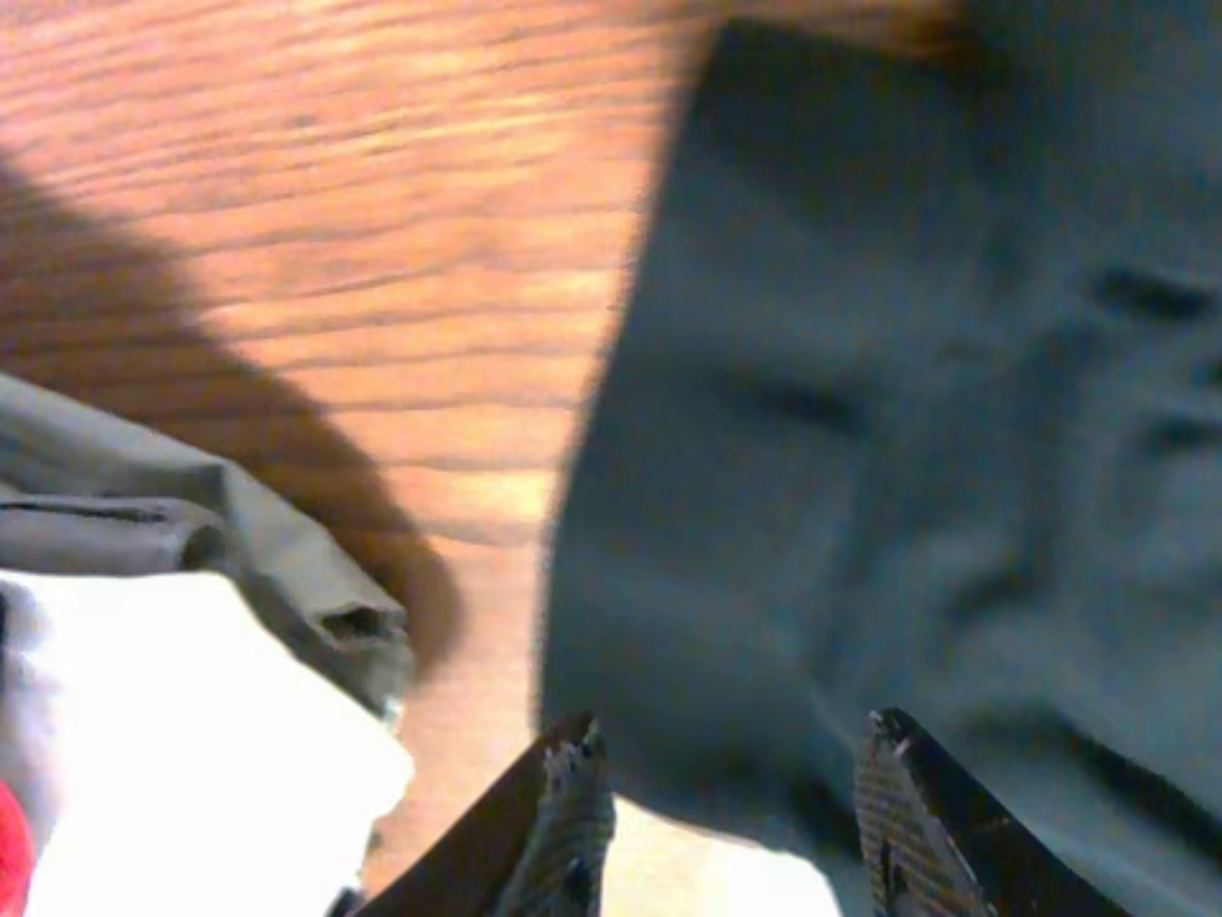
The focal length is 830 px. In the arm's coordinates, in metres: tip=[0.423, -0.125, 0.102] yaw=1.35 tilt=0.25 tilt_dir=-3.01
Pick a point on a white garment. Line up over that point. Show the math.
White garment: at (204, 778)
Going straight down, the gripper lands at: (769, 498)
Gap right in the image ≈ -0.110 m
Gap up in the image ≈ -0.046 m
Image right, in the arm's axes = (cos(yaw), sin(yaw)) = (cos(1.35), sin(1.35)) = (0.219, 0.976)
Image up, in the arm's axes = (-sin(yaw), cos(yaw)) = (-0.976, 0.219)
Move = gap right · image right + gap up · image up = -0.110 · (0.219, 0.976) + (-0.046) · (-0.976, 0.219) = (0.021, -0.117) m
New position = tip + move = (0.423, -0.125) + (0.021, -0.117) = (0.444, -0.242) m
Distance to move = √(0.021² + (-0.117)²) = 0.119 m
Lined up already (within 0.02 m)? 0.119 ≥ 0.02, so no
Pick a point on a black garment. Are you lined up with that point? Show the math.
Black garment: at (1060, 467)
Going straight down, the gripper lands at: (769, 498)
Gap right in the image ≈ 0.067 m
Gap up in the image ≈ 0.010 m
Image right, in the arm's axes = (cos(yaw), sin(yaw)) = (cos(1.35), sin(1.35)) = (0.219, 0.976)
Image up, in the arm's axes = (-sin(yaw), cos(yaw)) = (-0.976, 0.219)
Move = gap right · image right + gap up · image up = 0.067 · (0.219, 0.976) + 0.010 · (-0.976, 0.219) = (0.005, 0.068) m
New position = tip + move = (0.423, -0.125) + (0.005, 0.068) = (0.428, -0.057) m
Distance to move = √(0.005² + 0.068²) = 0.068 m
Lined up (within 0.02 m)? 0.068 ≥ 0.02, so no
